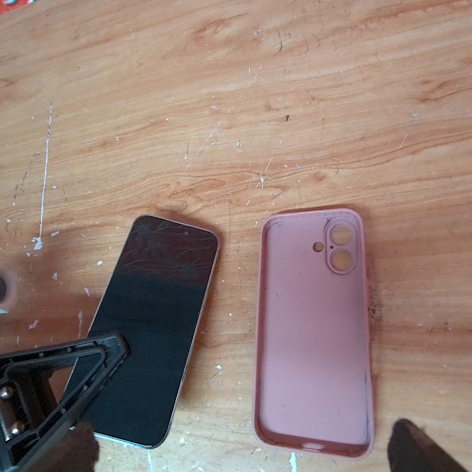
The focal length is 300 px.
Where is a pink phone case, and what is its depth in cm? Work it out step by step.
Pixel: (313, 381)
Endpoints: (256, 334), (368, 332)
Apparent size = √((368 - 256)² + (334 - 332)²) = 112 px
Real size ≈ 7.5 cm
Depth = focal length · real size / apparent size = 300 · 7.5 / 112 = 20.1 cm
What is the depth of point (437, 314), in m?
0.19
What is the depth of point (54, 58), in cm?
38.8
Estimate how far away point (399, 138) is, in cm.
23.1
